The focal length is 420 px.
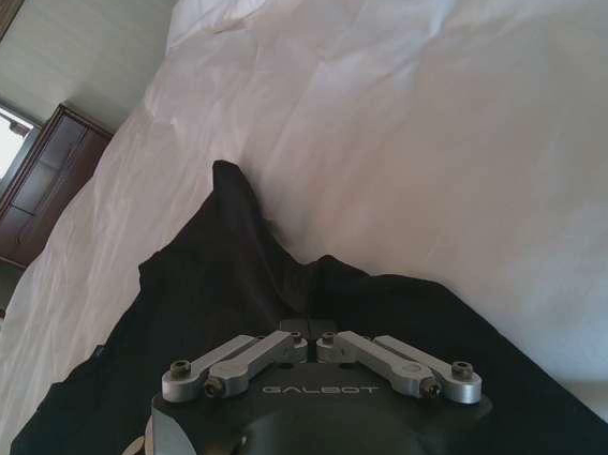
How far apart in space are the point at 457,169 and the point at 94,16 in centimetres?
351.1

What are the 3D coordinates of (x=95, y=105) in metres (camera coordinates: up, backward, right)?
(0.936, -3.136, -1.590)

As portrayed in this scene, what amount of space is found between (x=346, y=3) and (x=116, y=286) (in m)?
0.44

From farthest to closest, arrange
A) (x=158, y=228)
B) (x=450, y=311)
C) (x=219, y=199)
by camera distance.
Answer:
(x=158, y=228)
(x=219, y=199)
(x=450, y=311)

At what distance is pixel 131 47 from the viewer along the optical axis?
3124mm

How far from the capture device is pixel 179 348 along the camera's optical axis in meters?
0.34

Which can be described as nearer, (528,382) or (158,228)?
(528,382)

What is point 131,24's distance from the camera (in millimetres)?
3078

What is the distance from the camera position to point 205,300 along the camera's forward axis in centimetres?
35.5

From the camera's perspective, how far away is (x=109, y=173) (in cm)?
108.3

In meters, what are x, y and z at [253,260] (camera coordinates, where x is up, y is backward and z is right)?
(-0.024, -0.307, -0.037)

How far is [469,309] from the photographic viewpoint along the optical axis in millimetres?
173

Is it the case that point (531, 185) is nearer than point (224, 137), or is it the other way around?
point (531, 185)

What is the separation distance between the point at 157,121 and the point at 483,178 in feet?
2.56

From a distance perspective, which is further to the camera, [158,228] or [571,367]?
[158,228]

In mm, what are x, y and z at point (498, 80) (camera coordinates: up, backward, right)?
(77, -225, 102)

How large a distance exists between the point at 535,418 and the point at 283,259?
0.17 meters

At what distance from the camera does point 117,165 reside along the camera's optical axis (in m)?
1.06

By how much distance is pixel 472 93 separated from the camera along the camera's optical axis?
0.771 ft

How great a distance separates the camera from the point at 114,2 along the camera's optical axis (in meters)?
2.99

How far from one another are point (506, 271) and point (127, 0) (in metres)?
3.59

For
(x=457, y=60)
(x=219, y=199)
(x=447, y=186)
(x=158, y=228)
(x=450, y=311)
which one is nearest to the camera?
(x=450, y=311)

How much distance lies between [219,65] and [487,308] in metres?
0.64
